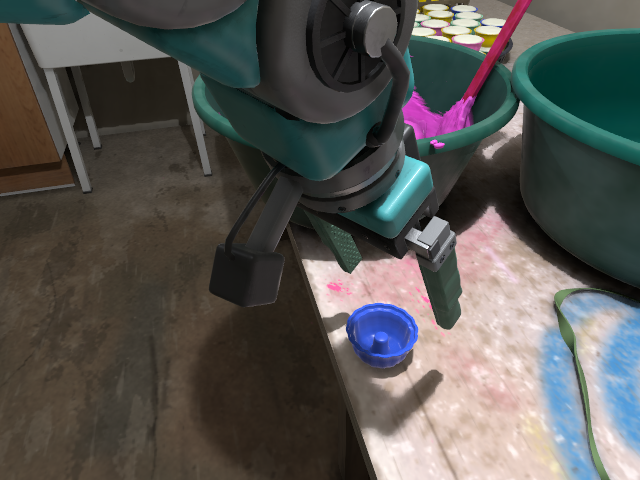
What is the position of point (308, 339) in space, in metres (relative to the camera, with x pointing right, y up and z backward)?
(-0.033, -0.285, -1.401)

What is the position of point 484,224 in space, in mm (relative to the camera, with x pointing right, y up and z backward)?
(188, 18, -561)

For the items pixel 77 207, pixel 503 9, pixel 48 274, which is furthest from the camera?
pixel 77 207

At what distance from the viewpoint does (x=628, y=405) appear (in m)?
0.374

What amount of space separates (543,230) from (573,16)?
0.954 meters

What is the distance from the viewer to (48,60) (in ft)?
5.597

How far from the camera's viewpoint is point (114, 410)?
1.232 m

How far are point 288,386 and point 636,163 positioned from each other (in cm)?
105.5

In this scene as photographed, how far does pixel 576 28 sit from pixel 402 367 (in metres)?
1.184

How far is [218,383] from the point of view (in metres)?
1.289

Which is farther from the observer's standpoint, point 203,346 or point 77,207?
point 77,207

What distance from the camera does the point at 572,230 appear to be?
1.583 feet

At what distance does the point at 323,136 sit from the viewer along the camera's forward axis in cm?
18.6

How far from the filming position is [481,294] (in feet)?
1.549

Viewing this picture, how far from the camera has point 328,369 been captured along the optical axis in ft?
4.323

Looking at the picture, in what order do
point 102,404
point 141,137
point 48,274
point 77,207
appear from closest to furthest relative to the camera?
point 102,404 < point 48,274 < point 77,207 < point 141,137

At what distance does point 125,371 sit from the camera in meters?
1.326

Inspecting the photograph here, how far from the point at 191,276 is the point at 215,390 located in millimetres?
470

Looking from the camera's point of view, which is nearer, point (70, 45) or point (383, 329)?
point (383, 329)

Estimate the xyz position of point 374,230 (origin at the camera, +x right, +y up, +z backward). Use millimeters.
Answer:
(28, 5, -249)

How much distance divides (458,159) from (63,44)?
168.0 cm

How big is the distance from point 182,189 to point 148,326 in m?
0.769
